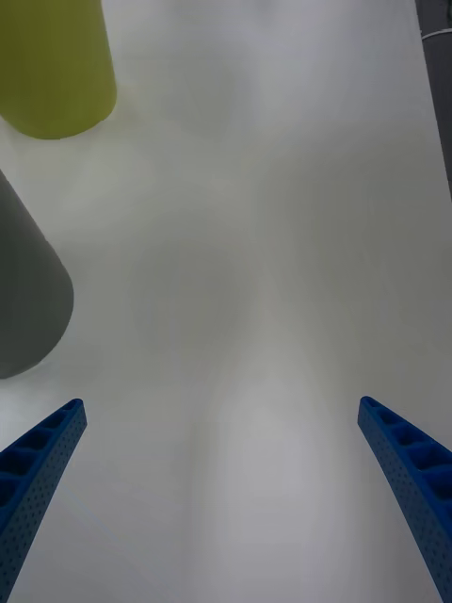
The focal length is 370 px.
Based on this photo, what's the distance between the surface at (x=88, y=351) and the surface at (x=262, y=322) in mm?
186 millimetres

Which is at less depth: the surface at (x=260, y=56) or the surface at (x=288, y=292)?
The surface at (x=288, y=292)

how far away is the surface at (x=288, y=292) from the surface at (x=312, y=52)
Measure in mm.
386 millimetres

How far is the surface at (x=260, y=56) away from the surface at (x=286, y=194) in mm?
244 millimetres

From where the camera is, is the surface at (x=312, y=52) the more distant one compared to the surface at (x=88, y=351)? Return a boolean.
True

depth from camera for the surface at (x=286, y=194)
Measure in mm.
455 millimetres

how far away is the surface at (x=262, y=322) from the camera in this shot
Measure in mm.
398 millimetres

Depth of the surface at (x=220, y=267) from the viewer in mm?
420 millimetres

